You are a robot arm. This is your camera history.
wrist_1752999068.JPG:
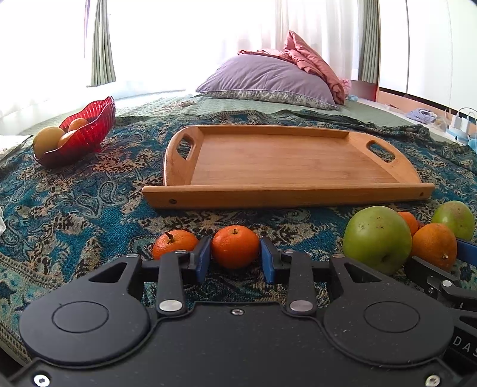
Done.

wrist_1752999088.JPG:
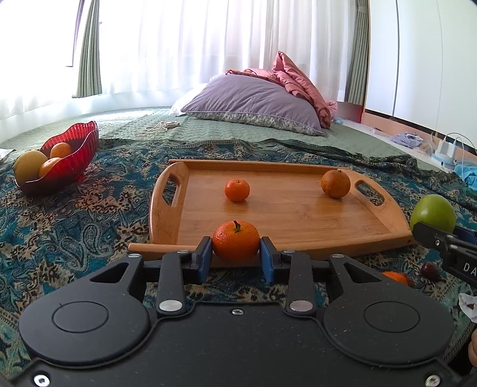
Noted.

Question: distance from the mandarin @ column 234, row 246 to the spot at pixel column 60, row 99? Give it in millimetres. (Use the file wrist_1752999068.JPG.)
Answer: It's about 1618 millimeters.

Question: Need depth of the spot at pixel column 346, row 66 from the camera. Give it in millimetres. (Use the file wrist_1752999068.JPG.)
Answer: 1498 millimeters, roughly.

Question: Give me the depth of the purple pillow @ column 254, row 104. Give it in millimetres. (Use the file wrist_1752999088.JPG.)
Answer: Looks like 967 millimeters.

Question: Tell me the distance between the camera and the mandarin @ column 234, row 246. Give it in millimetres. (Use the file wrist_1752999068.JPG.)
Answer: That's 135 millimeters.

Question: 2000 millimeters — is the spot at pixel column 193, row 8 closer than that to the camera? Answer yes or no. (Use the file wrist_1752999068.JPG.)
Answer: Yes

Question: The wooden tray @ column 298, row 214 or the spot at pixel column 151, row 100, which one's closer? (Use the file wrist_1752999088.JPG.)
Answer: The wooden tray @ column 298, row 214, it seems.

